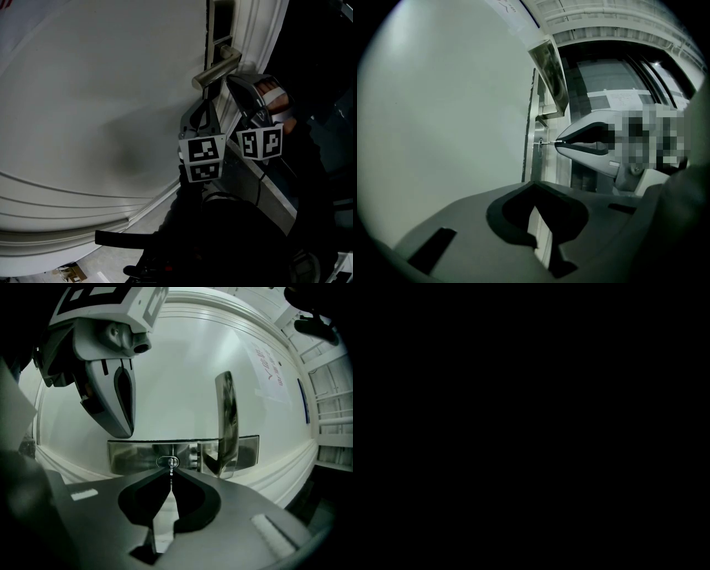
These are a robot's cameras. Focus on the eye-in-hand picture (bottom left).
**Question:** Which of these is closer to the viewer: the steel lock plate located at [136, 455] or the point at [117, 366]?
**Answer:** The point at [117, 366]

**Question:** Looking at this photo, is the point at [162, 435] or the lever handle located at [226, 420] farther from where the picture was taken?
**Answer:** The point at [162, 435]

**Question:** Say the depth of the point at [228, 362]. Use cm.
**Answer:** ~15.5 cm

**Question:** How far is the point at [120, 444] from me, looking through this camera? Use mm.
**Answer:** ~140 mm

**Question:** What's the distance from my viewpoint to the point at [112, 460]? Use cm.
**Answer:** ~13.8 cm

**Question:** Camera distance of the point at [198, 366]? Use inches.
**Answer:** ~6.1 in

